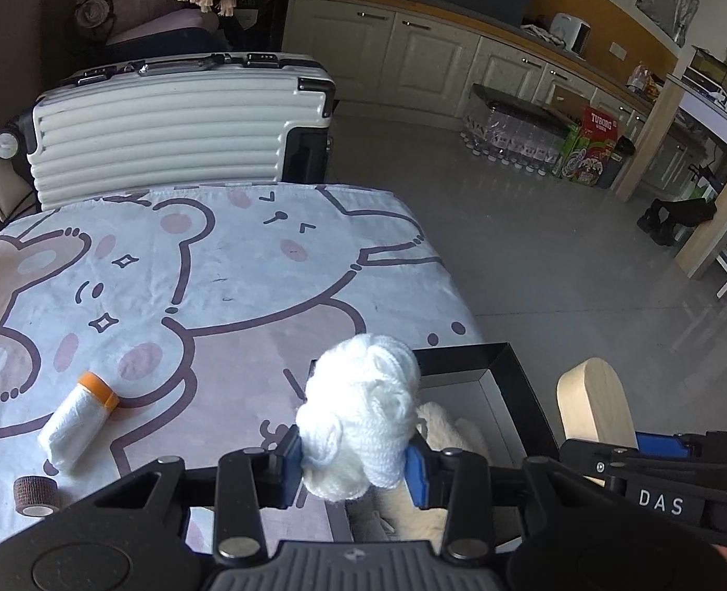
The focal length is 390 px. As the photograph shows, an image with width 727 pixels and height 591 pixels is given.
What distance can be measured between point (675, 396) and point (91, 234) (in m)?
1.28

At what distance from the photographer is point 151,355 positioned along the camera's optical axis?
0.35 m

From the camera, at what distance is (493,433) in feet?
1.19

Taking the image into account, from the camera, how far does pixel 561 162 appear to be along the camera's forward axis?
4.657 ft

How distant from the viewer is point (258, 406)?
1.097ft

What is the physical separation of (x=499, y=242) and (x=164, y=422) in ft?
2.95

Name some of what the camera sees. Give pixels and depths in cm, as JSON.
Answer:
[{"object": "small brown tape roll", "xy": [35, 495], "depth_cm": 18.9}, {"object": "black open box", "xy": [506, 376], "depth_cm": 36.4}, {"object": "bear-print cloth", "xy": [198, 286], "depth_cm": 42.1}, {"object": "white ribbed suitcase", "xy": [172, 125], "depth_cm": 47.5}, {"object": "orange cap", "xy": [97, 389], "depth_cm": 26.8}]

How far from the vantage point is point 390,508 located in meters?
0.25

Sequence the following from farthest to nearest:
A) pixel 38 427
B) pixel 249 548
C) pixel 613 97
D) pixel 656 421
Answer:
pixel 613 97
pixel 656 421
pixel 38 427
pixel 249 548

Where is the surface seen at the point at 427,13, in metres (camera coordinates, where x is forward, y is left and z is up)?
(1.115, -0.232, 1.029)

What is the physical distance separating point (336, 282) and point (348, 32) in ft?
3.71

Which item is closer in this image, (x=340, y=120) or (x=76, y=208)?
(x=76, y=208)

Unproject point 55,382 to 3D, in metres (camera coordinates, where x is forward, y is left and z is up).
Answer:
(0.296, 0.315, -0.077)

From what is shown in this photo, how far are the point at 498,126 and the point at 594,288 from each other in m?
0.69

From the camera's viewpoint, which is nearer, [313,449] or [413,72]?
[313,449]

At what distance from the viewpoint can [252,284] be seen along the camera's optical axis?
1.440 feet

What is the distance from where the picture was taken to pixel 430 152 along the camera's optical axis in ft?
4.26

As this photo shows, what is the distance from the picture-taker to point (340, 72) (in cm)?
124.3
